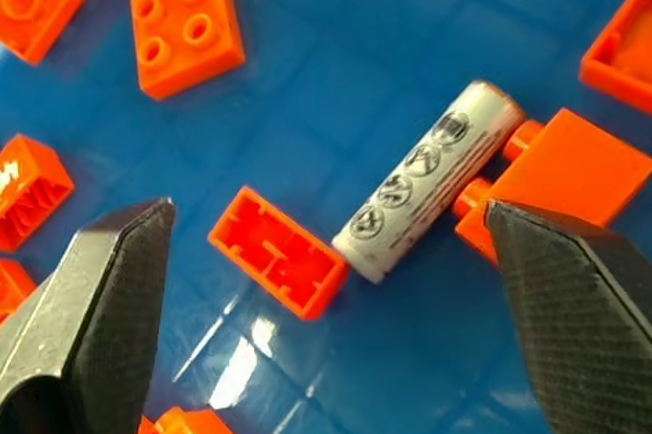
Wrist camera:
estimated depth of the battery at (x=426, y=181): 12.1 centimeters
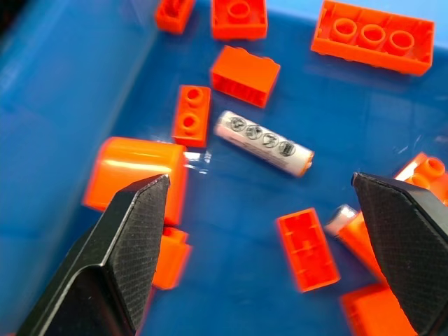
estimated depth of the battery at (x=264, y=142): 14.5 centimeters
